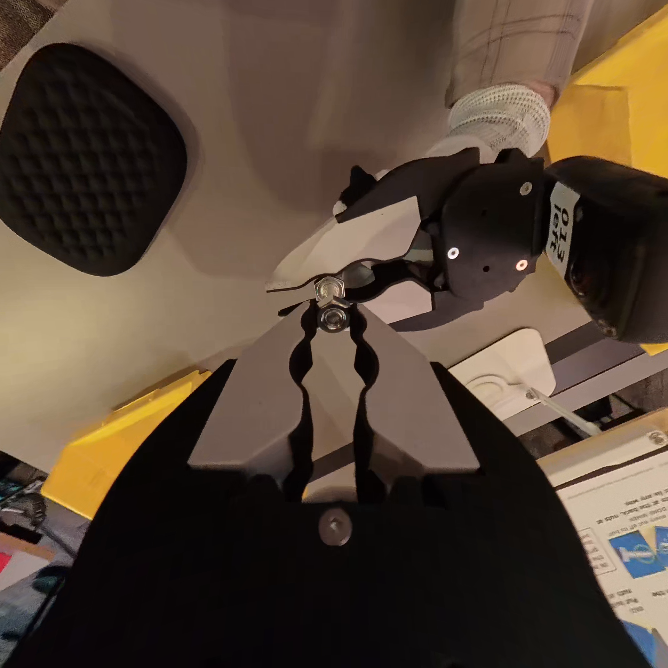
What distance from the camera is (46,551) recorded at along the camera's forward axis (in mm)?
1151

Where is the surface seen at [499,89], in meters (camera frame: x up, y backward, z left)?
(0.149, -0.171, -0.100)

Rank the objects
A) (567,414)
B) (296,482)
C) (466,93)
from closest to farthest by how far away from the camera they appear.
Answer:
(466,93) < (567,414) < (296,482)

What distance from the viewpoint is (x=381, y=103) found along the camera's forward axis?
0.879ft

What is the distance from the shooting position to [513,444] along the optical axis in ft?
0.225

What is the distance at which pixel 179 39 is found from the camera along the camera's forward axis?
0.234 m

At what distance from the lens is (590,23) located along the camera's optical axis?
0.253 metres

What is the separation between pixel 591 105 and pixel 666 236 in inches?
9.91

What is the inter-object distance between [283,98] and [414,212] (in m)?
0.215

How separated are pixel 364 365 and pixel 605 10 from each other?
407mm

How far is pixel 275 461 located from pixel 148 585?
2.9 cm

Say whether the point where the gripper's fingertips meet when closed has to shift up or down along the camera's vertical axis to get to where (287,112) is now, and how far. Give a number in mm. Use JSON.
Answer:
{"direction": "up", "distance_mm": 194}

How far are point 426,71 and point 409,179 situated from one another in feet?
0.714

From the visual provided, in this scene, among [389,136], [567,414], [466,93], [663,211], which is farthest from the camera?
[567,414]

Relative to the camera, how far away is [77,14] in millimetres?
221

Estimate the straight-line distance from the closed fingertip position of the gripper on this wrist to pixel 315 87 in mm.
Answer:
237

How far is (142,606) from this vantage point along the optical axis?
0.041 meters

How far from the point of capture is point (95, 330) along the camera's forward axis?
34.6 cm

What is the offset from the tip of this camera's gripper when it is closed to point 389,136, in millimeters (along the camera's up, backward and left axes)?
(184, -129, -55)

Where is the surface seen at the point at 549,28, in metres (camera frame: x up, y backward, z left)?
(0.169, -0.155, -0.119)

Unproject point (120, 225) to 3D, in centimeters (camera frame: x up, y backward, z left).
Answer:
(10.7, -27.8, 21.2)

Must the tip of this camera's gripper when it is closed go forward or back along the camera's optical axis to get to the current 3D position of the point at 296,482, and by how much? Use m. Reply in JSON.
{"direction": "forward", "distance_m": 0.286}

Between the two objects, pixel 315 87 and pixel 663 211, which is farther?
pixel 315 87

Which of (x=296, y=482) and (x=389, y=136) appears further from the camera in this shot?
(x=296, y=482)

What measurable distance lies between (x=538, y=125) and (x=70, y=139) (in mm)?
363

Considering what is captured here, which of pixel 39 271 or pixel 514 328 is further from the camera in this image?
pixel 514 328

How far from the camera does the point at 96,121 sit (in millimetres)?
240
